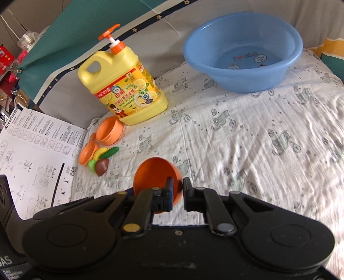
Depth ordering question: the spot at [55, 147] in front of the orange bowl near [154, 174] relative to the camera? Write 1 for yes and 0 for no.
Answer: 0
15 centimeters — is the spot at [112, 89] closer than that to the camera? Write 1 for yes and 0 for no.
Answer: 0
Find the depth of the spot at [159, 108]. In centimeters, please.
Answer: Roughly 40.7 centimeters from the viewpoint.
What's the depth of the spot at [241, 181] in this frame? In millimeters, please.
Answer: That's 236 millimeters.
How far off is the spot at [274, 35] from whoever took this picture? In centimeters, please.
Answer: Around 27.8 centimeters.
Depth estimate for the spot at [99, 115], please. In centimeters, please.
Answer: Looks like 61.5 centimeters.
